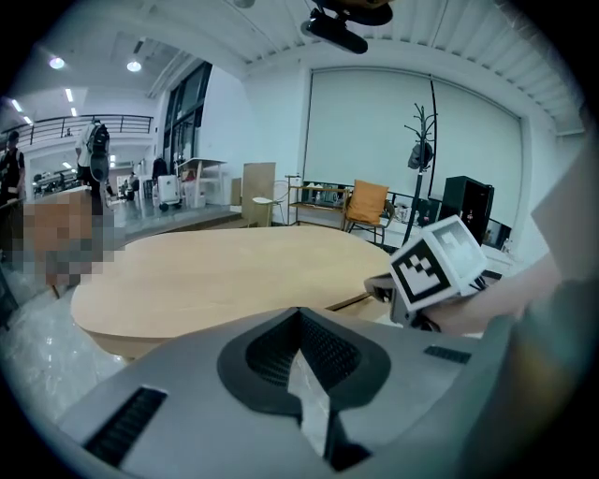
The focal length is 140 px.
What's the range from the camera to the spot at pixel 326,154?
178.8 centimeters

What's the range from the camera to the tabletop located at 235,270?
31.6 centimeters

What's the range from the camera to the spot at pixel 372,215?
141.1 centimeters

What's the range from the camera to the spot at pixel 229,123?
198.8 centimeters

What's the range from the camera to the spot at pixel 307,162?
192.3 centimeters

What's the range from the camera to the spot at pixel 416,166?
115.2 centimeters

